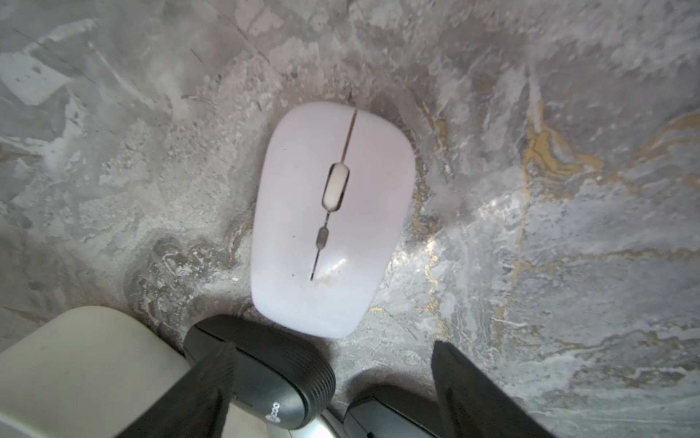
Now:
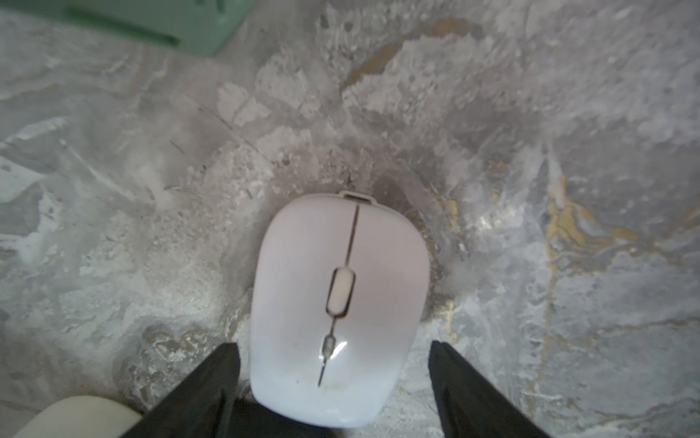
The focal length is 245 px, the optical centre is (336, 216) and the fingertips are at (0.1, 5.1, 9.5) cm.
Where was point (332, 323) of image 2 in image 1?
[326, 217]
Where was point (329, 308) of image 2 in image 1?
[325, 202]
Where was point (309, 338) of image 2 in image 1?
[305, 229]
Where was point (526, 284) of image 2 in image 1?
[502, 209]
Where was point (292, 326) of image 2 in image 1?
[291, 219]
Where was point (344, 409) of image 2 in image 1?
[332, 311]
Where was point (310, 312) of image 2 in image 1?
[307, 205]
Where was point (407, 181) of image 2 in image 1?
[402, 99]
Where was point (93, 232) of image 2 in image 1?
[114, 139]
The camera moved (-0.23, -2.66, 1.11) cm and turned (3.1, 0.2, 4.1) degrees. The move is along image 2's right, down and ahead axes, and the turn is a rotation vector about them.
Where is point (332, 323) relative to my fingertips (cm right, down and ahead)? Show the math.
Same point in image 1: (326, 217)
Lens distortion: small
Corrected for the turn = (326, 217) rotated by (-3.1, -0.2, -4.1) degrees = (326, 231)
Disparity in y = 231 - 323 = -92 px
Pixels from centre = 231 - 216 = 15 px
Depth = (focal length × move down - pixels from centre × move ahead) / disparity = (245 × (-2.66) - 15 × 1.11) / (-92) = (-651.7 - 16.65) / (-92) = -668.35 / (-92) = 7.3 cm
Right of the camera ≈ -0.1 cm
Down from the camera ≈ 3.0 cm
Offset = (right, down, depth) - fingertips = (-0.1, 3.0, 7.3) - (0.1, 5.1, 9.5) = (-0.2, -2.1, -2.2) cm
Between the fingers? no
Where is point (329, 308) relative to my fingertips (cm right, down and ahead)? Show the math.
Same point in image 1: (325, 202)
Lens distortion: small
Corrected for the turn = (325, 202) rotated by (-3.1, -0.2, -4.1) degrees = (324, 216)
Disparity in y = 216 - 308 = -92 px
Pixels from centre = 216 - 216 = 0 px
Depth = (focal length × move down - pixels from centre × move ahead) / disparity = (245 × (-2.66) - 0 × 1.11) / (-92) = (-651.7 - 0) / (-92) = -651.7 / (-92) = 7.1 cm
Right of the camera ≈ -0.2 cm
Down from the camera ≈ 2.5 cm
Offset = (right, down, depth) - fingertips = (-0.2, 2.5, 7.1) - (0.1, 5.1, 9.5) = (-0.3, -2.6, -2.4) cm
Between the fingers? no
